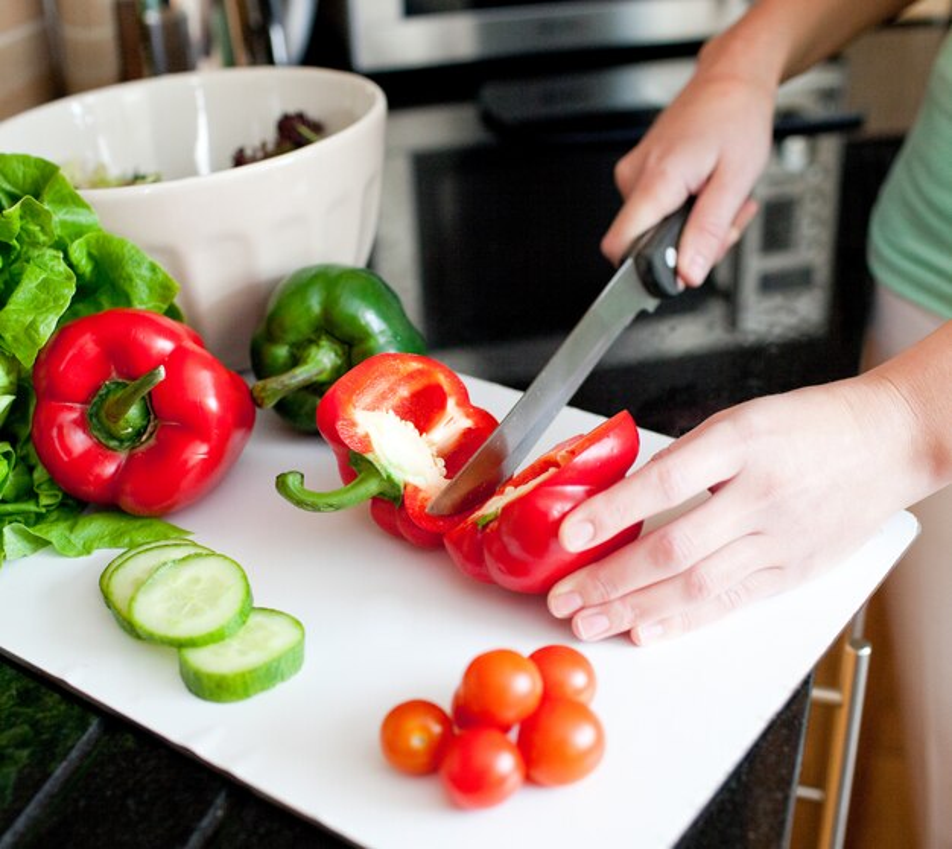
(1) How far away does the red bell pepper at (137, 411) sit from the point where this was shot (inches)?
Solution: about 29.8 inches
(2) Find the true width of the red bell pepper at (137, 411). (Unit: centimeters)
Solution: about 8.9 centimeters
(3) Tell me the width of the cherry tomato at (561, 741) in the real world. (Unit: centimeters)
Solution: about 2.7 centimeters
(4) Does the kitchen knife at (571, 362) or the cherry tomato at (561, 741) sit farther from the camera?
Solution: the kitchen knife
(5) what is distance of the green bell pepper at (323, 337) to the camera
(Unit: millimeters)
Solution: about 809 millimeters
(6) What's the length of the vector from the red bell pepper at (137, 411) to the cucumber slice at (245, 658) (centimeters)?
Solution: about 13.6 centimeters
